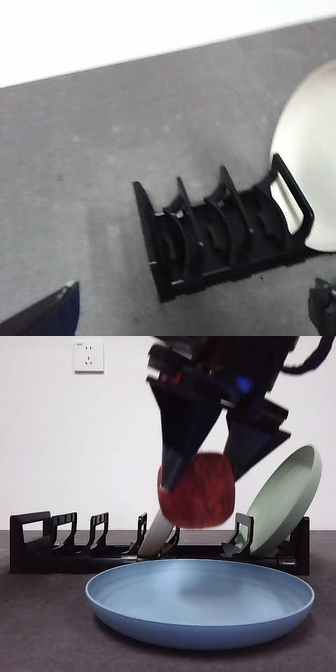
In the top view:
1. from the fingertips, is the plate rack @ x=216, y=232 under 17 cm away
True or false?
False.
